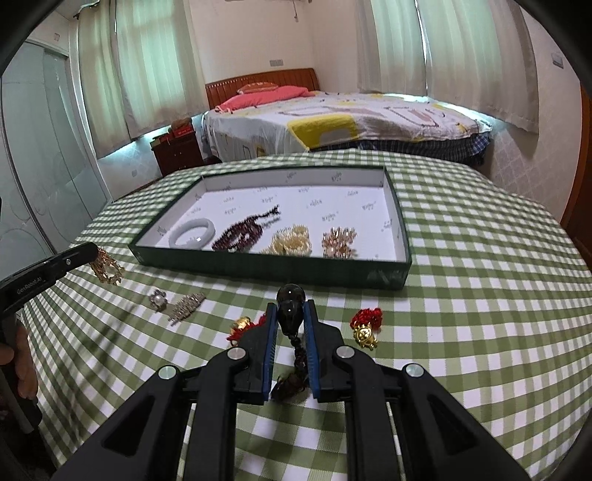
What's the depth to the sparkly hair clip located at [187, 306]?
20.1 centimetres.
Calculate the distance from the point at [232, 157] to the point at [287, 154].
79.1 centimetres.
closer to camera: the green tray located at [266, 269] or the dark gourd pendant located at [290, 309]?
The dark gourd pendant.
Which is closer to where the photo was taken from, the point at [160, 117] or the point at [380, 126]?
The point at [380, 126].
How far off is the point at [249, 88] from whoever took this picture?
179.8 centimetres.
